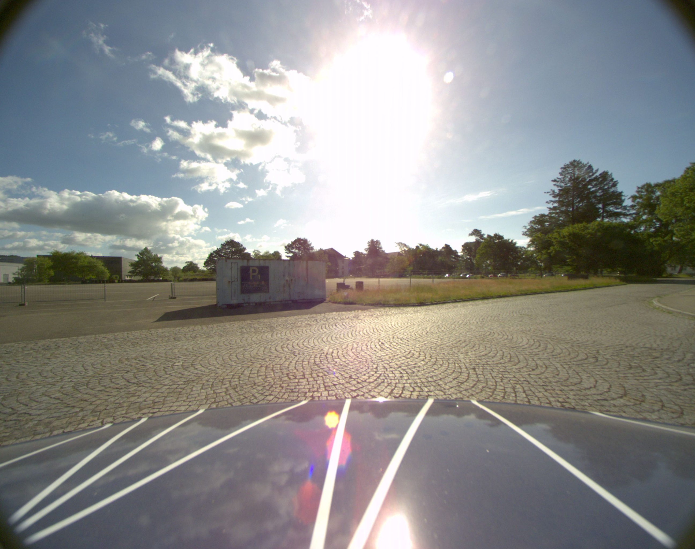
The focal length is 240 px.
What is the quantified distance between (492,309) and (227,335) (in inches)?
463

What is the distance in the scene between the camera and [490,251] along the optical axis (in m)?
62.7

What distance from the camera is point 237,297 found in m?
12.9

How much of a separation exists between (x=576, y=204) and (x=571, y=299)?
6460 cm

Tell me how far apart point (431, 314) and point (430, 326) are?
3.02m

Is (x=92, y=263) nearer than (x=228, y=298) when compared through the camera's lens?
No

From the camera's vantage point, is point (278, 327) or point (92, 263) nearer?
point (278, 327)

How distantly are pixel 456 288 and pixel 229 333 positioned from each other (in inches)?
732

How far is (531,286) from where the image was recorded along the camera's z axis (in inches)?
918

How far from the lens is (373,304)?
13.7 metres

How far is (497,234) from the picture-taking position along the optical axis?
61.3 m

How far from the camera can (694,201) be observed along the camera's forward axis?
31236 millimetres

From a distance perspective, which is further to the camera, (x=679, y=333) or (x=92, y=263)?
(x=92, y=263)

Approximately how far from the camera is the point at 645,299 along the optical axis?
1630 cm

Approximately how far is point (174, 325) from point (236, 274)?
4402 mm

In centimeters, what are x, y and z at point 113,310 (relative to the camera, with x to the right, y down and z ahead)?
(-1252, 175, 1298)

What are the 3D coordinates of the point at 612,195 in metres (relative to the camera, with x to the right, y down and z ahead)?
(58.27, -18.09, 54.06)

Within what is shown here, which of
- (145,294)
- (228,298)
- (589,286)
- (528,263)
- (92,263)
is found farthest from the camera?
(92,263)

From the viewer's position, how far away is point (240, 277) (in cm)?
1288

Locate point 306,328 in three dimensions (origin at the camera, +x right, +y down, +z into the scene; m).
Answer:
(-1.40, 1.71, 8.14)

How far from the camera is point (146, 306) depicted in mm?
14296

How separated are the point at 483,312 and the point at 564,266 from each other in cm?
5112

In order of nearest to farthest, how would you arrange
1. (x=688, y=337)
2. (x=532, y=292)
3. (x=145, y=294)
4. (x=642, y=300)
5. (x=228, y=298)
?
1. (x=688, y=337)
2. (x=228, y=298)
3. (x=642, y=300)
4. (x=532, y=292)
5. (x=145, y=294)
